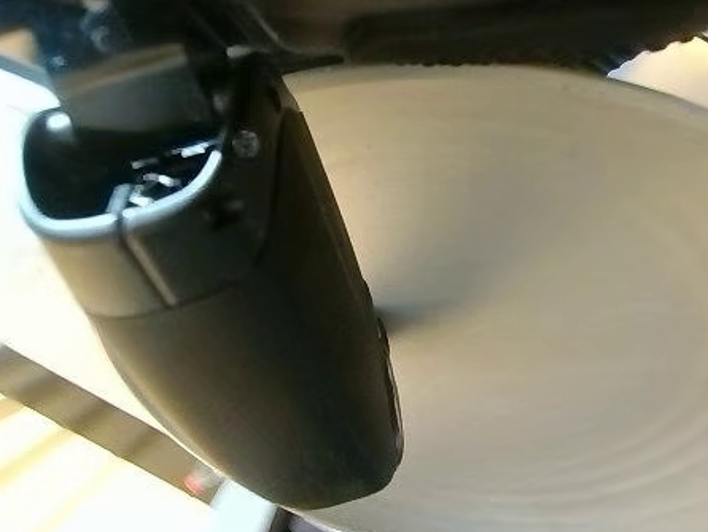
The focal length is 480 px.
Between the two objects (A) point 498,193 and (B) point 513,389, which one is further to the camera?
(B) point 513,389

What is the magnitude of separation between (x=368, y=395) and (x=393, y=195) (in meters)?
0.043

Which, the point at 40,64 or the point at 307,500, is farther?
the point at 307,500

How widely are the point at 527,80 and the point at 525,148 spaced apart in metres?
0.014

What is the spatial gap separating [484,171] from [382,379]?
0.045 m

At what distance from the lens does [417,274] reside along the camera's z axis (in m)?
0.117

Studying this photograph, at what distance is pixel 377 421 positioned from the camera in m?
0.087

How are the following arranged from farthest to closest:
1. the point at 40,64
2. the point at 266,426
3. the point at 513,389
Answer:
1. the point at 513,389
2. the point at 266,426
3. the point at 40,64

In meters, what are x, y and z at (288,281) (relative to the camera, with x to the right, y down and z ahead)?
(-0.008, 0.002, 0.063)

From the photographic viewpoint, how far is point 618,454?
0.146 metres

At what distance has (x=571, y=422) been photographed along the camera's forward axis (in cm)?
14.1

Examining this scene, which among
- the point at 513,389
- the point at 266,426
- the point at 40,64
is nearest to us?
the point at 40,64

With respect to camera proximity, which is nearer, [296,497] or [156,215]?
[156,215]

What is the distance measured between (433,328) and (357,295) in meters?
0.054

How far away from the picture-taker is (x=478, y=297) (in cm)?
11.9

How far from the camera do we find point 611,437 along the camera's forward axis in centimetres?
14.1

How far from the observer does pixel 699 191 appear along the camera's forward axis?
0.085 metres

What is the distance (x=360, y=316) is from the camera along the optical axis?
0.258 ft

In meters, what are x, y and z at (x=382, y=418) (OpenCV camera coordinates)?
(0.006, 0.029, 0.089)

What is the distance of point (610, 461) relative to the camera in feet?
0.486

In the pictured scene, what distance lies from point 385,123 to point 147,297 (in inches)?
2.08

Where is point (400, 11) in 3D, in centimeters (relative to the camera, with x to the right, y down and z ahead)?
(0.5, -2.7, 5.3)
